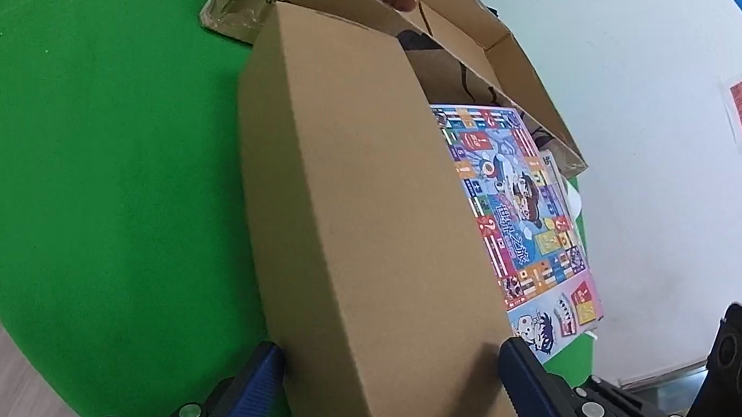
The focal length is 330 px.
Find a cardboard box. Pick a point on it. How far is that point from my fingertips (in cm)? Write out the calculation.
Where the fingertips would meet: at (391, 338), depth ~ 13.1 cm
Cardboard box: at (383, 301), depth ~ 10.6 cm
Forward = object depth - fingertip depth = 10.6 - 13.1 = -2.5 cm
Right of the fingertips ~ -0.3 cm
Down from the fingertips ~ -1.9 cm
Distance = sqrt(forward**2 + right**2 + down**2) = sqrt((-2.5)**2 + (-0.3)**2 + (-1.9)**2) = 3.2 cm
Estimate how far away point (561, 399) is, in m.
0.08
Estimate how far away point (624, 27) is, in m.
0.66
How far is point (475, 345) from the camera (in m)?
0.12
